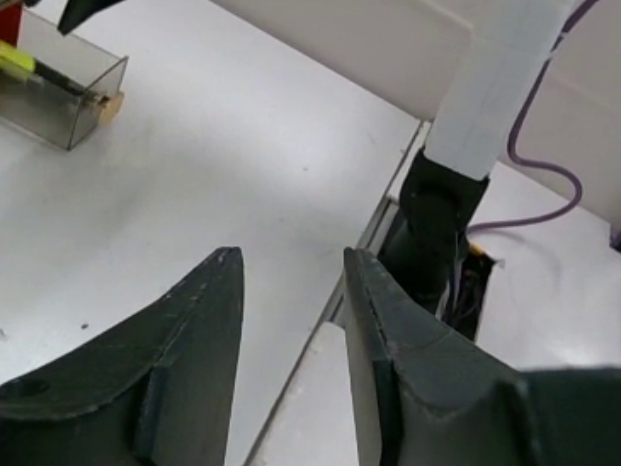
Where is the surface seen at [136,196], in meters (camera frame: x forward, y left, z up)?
(0.578, 0.151, 0.032)

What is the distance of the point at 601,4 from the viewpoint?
2.366 feet

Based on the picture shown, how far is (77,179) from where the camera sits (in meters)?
0.566

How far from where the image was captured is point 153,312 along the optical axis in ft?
0.346

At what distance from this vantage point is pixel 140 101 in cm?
67.0

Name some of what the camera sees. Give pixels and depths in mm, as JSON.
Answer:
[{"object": "drawer", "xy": [58, 97], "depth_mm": 554}]

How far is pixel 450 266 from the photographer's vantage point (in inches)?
22.46

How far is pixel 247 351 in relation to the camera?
1.685ft

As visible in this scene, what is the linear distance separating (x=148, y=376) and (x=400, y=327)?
3.6 cm

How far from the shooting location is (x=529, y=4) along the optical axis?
426 mm

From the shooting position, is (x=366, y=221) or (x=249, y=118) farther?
(x=249, y=118)

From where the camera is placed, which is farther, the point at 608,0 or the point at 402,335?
the point at 608,0

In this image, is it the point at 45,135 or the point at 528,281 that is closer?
the point at 45,135

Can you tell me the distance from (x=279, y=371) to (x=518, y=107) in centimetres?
26.3

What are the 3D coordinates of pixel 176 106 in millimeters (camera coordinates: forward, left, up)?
(688, 140, 132)

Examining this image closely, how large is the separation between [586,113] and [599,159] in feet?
0.212

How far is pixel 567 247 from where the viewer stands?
0.784 metres

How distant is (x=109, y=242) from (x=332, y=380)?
8.14 inches
